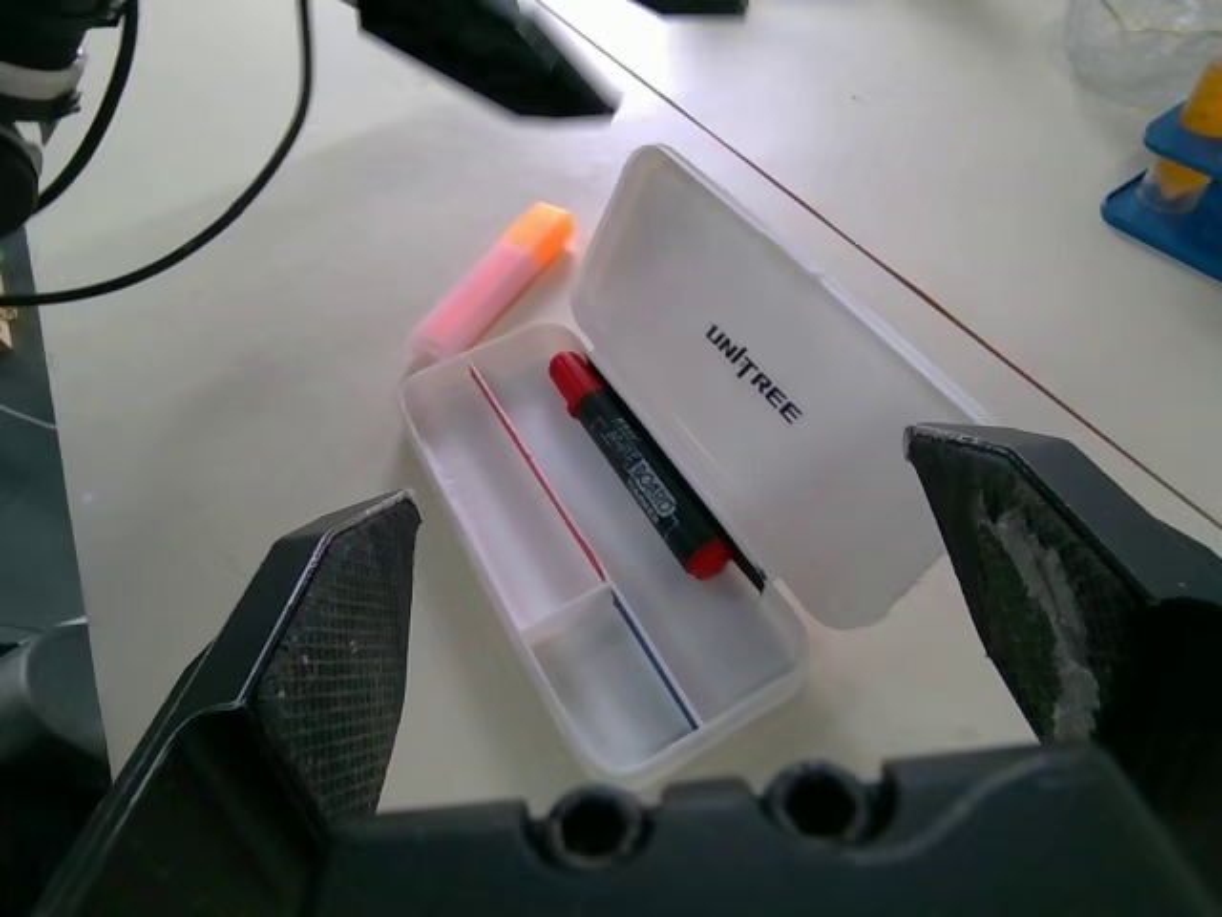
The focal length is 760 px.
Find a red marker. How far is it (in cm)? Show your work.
Pixel: (652, 478)
Edge pixels: (619, 477), (658, 449)
Apparent span = √((658 − 619)² + (477 − 449)²) = 48 px
Real span ≈ 1.9 cm
Distance = focal length × real span ÷ apparent span = 760 × 1.9 ÷ 48 = 30.1 cm
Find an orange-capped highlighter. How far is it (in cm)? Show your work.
Pixel: (531, 243)
Edge pixels: (471, 271), (508, 307)
Apparent span = √((508 − 471)² + (307 − 271)²) = 52 px
Real span ≈ 2.6 cm
Distance = focal length × real span ÷ apparent span = 760 × 2.6 ÷ 52 = 38.0 cm
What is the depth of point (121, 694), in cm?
27.0
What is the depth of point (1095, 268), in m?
0.398
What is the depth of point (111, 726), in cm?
26.3
